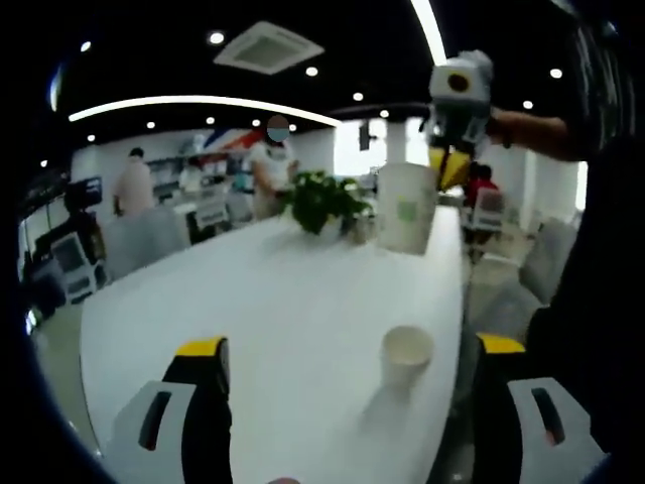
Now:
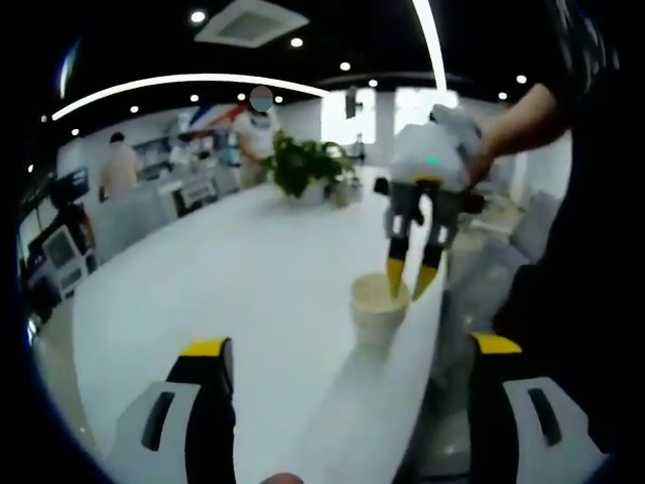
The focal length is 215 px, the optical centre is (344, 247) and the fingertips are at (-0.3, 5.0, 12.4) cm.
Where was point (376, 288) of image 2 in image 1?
[404, 337]
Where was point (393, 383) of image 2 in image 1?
[414, 419]
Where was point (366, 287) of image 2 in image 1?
[395, 337]
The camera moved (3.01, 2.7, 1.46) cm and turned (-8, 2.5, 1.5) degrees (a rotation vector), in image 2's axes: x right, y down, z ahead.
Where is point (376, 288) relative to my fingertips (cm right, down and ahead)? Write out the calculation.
Same point in image 1: (404, 337)
Lens distortion: too large to triangulate
Depth ≈ 27.5 cm
Right of the camera ≈ 4.2 cm
Down from the camera ≈ 5.4 cm
Offset = (right, down, depth) - fingertips = (4.2, 5.4, 27.5) - (-0.3, 5.0, 12.4) = (4.5, 0.4, 15.1) cm
Between the fingers? no
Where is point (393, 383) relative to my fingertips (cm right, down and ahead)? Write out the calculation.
Same point in image 1: (414, 419)
Lens distortion: too large to triangulate
Depth ≈ 25.0 cm
Right of the camera ≈ 6.9 cm
Down from the camera ≈ 18.9 cm
Offset = (right, down, depth) - fingertips = (6.9, 18.9, 25.0) - (-0.3, 5.0, 12.4) = (7.2, 13.9, 12.6) cm
Between the fingers? no
